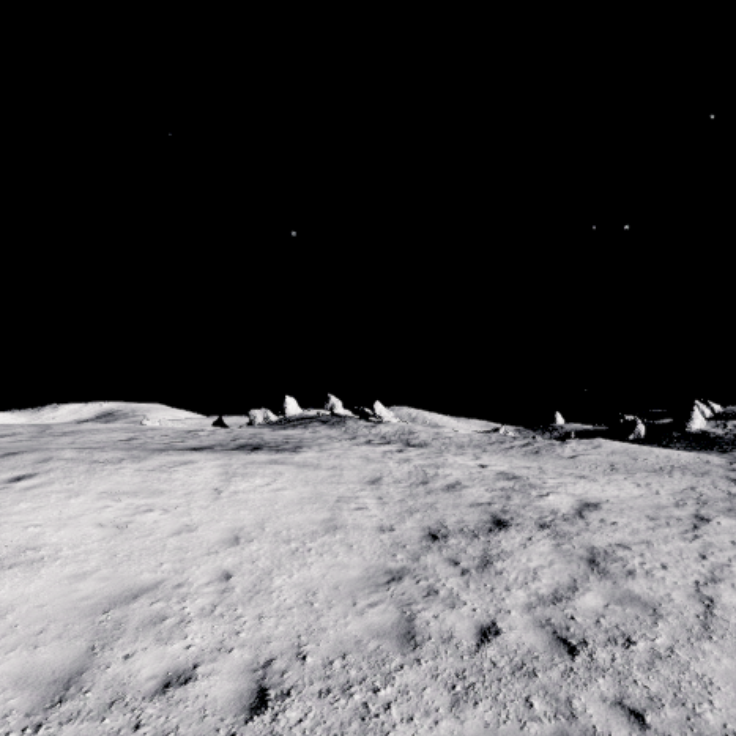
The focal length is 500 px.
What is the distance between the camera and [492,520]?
12.0 m

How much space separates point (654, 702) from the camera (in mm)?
5407

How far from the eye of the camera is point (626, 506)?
14502mm

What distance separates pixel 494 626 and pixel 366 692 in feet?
7.90

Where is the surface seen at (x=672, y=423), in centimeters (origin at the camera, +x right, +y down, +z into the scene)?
(3832, 741, 6293)

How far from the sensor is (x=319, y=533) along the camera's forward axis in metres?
9.98

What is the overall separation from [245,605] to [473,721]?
3597 millimetres

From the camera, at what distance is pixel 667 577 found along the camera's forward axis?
29.3 feet

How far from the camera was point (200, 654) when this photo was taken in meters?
5.96

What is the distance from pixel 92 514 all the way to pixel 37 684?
475 cm

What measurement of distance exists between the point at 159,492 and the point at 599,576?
9300 millimetres

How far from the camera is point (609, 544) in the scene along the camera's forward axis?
10.6 metres

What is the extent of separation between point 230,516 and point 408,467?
912 cm

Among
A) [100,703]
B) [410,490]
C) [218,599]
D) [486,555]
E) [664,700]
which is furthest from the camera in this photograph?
[410,490]

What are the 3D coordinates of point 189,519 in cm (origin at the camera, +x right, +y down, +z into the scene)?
(-364, 316, 1007)

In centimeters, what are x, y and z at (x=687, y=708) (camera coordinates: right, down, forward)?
(360, 386, 532)

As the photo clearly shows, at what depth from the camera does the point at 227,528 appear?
977cm

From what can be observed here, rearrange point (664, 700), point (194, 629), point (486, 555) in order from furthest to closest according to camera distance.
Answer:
point (486, 555) → point (194, 629) → point (664, 700)

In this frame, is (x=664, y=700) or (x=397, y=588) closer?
(x=664, y=700)

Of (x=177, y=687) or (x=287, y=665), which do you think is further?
(x=287, y=665)

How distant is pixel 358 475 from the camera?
15183 millimetres

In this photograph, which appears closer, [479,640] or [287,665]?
[287,665]

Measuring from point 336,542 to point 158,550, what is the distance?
3222 mm
